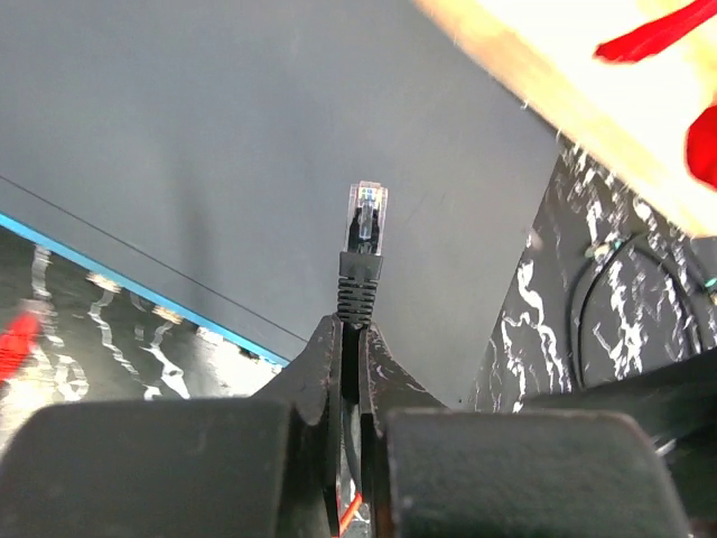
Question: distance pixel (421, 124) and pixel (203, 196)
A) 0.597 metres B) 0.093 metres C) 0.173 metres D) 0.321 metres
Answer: C)

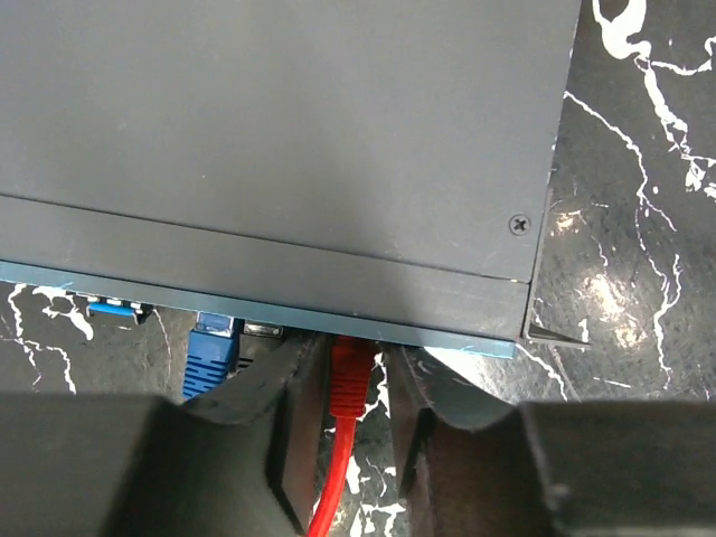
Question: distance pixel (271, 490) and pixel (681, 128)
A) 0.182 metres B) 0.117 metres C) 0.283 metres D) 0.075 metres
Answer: A)

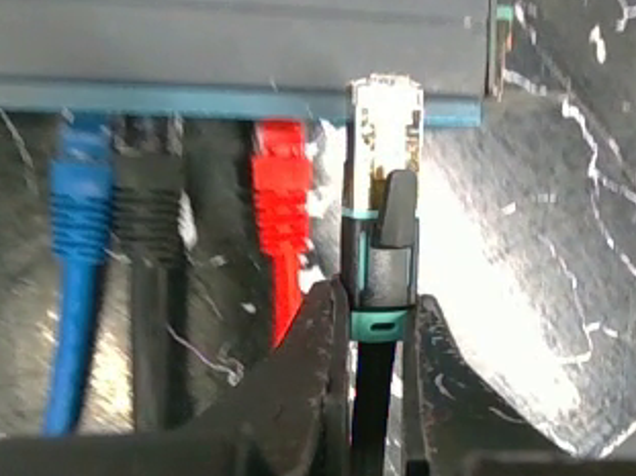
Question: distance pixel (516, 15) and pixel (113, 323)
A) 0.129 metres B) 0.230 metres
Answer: A)

